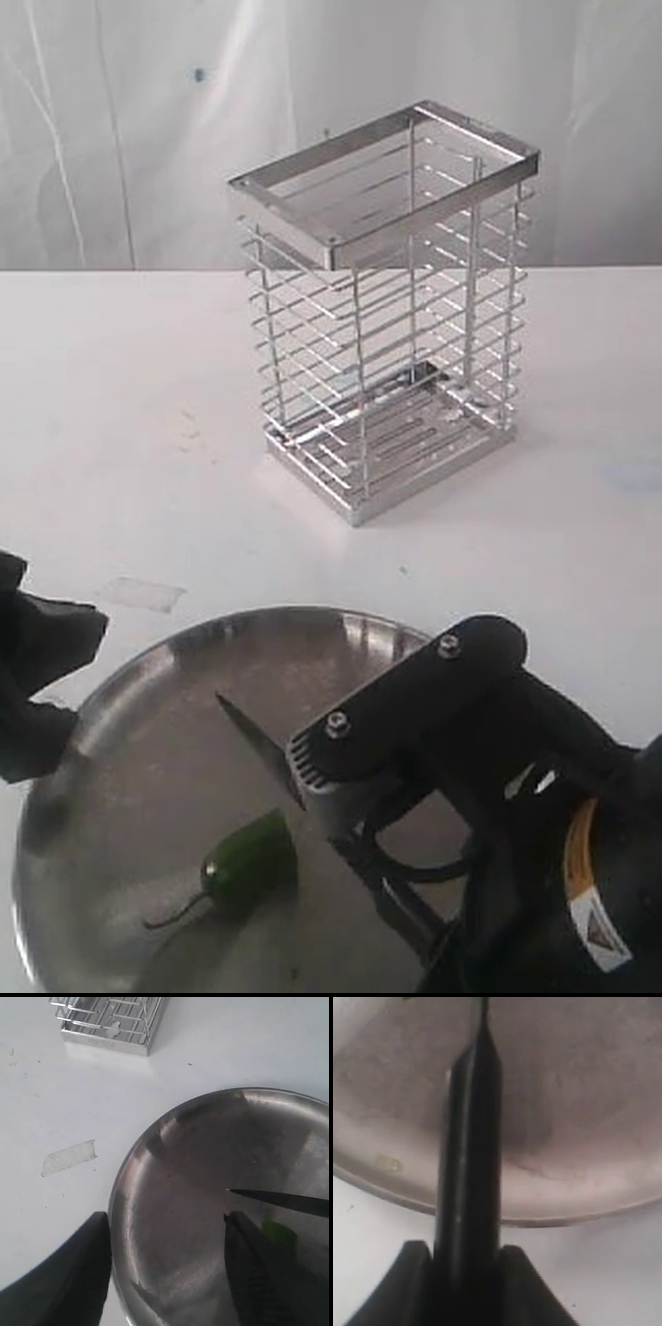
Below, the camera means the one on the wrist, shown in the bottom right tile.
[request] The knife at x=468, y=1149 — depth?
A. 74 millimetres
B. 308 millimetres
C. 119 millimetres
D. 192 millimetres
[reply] C
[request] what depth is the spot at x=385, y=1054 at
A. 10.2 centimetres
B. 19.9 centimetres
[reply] B
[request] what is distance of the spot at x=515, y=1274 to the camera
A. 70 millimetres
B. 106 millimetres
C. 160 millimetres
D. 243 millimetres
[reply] B
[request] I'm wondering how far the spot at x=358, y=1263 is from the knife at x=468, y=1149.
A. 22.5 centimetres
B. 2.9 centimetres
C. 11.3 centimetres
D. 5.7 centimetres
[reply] C
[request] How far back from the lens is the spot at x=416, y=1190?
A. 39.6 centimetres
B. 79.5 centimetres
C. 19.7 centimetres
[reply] C
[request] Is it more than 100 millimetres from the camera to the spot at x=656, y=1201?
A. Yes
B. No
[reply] A
